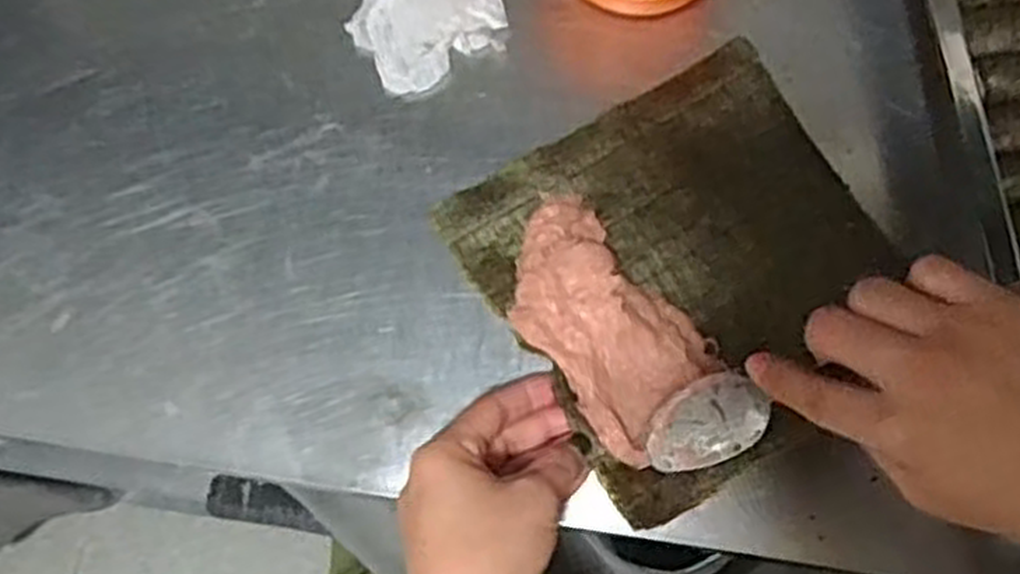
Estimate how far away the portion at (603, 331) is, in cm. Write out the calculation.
Edges: (529, 218), (685, 390)
True span across the line of sight ≈ 10.8 cm
Span in pixels = sqrt((685 - 529)^2 + (390 - 218)^2) = 232 px
Focal length ≈ 990 px
Depth = focal length * true span / span in pixels = 990 * 10.8 / 232 = 46.1 cm
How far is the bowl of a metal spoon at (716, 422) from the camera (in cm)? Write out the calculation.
Edges: (645, 453), (766, 396)
True span across the line of sight ≈ 5.7 cm
Span in pixels = sqrt((766 - 645)^2 + (453 - 396)^2) = 134 px
Depth = focal length * true span / span in pixels = 990 * 5.7 / 134 = 42.1 cm
